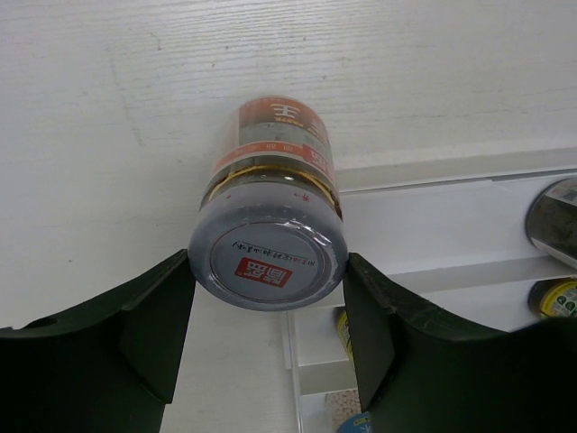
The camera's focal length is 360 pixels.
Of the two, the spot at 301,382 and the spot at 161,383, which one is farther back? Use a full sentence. From the camera's viewpoint, the farther of the spot at 301,382 and the spot at 161,383 is the spot at 301,382.
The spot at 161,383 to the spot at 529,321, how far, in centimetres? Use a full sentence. Going straight from the spot at 161,383 to the spot at 529,321 covers 32.7 centimeters.
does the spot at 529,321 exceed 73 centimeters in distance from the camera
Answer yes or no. no
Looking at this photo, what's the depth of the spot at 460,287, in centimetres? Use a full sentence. The spot at 460,287 has a depth from the camera of 28.9 centimeters.
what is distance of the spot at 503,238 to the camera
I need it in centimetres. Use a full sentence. The spot at 503,238 is at a depth of 27.8 centimeters.
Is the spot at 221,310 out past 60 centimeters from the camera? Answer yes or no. no
